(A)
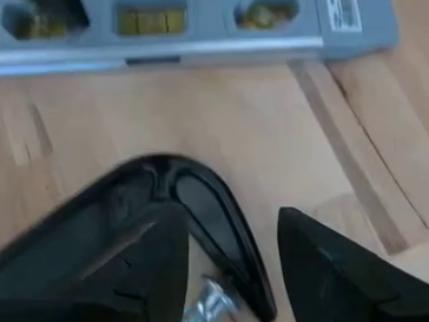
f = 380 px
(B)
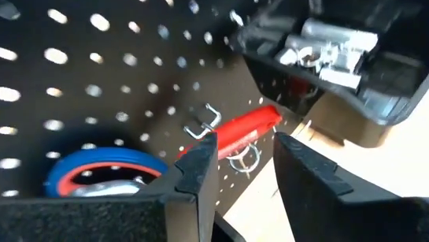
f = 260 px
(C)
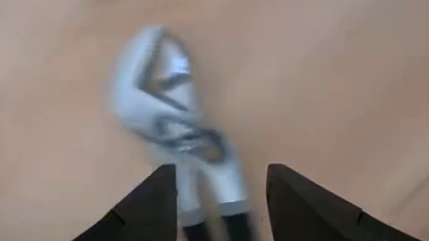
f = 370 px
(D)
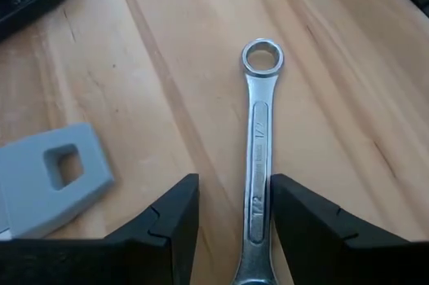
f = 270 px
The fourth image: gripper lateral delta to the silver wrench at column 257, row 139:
0.6 cm right
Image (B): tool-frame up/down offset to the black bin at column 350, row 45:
3.1 cm up
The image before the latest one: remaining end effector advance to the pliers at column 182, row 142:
6.0 cm
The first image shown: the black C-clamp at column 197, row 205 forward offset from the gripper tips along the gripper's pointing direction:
3.7 cm
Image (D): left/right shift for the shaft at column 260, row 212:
0.6 cm right
